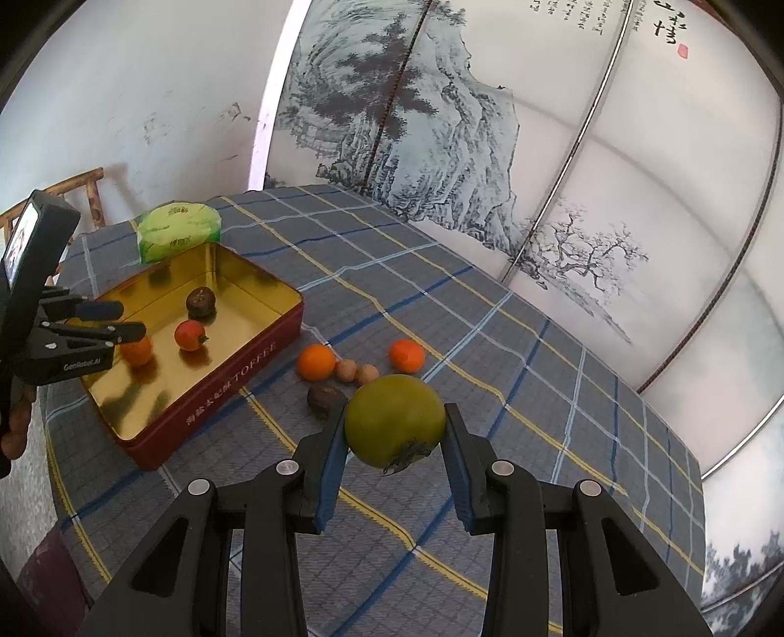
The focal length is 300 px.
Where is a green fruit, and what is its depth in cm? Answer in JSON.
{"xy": [396, 416], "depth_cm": 9.9}
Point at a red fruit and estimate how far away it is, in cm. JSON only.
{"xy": [189, 334], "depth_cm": 25.0}
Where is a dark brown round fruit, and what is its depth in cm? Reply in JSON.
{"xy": [200, 304], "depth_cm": 29.1}
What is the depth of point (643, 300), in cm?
53.3
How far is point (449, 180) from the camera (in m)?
0.711
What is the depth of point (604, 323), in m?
0.616
